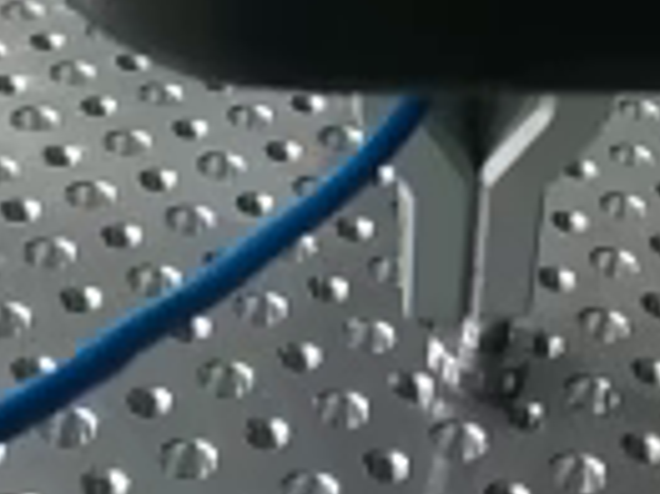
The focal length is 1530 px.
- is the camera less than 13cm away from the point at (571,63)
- yep
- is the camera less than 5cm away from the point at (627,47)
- nope
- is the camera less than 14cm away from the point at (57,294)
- nope
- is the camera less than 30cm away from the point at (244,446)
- yep
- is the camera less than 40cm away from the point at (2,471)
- yep
